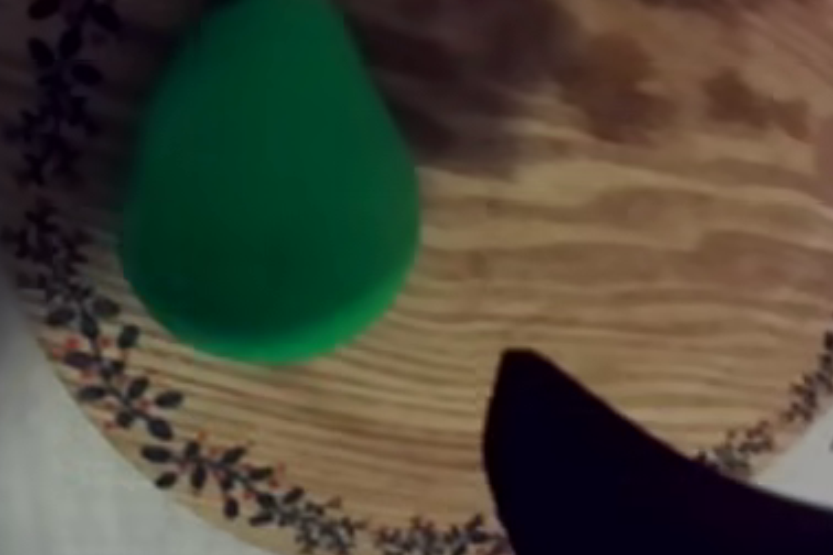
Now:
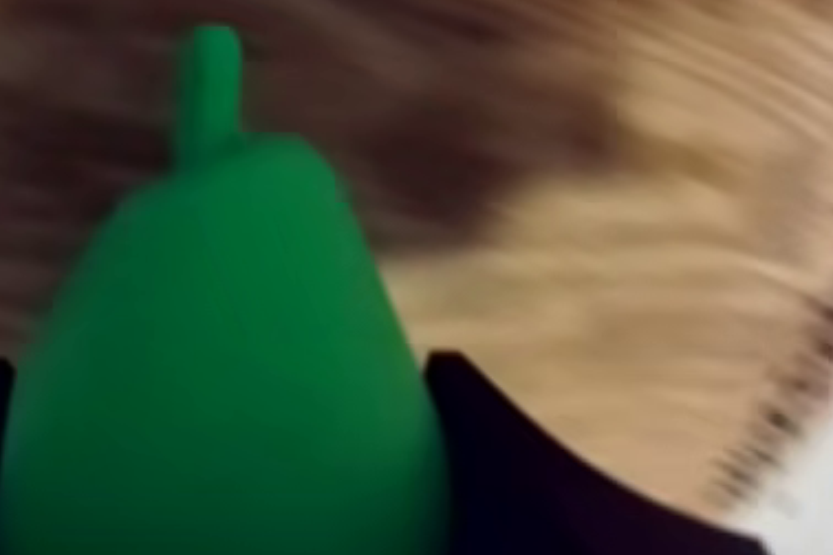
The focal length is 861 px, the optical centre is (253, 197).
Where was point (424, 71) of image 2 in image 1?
[604, 18]
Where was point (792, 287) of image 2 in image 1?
out of view
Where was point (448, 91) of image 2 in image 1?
[618, 36]
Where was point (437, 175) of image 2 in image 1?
[604, 99]
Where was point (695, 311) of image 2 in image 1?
[776, 238]
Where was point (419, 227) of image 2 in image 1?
[588, 140]
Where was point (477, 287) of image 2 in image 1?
[623, 194]
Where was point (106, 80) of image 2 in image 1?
out of view
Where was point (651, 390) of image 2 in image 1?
[739, 303]
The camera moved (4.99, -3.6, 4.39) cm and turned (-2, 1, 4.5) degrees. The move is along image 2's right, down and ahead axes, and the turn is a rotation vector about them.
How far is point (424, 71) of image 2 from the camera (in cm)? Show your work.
Same point in image 1: (604, 18)
Lens distortion: too large to triangulate
Depth: about 15.9 cm
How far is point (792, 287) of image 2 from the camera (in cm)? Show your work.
Same point in image 1: out of view, so can't triangulate
Depth: about 18.6 cm
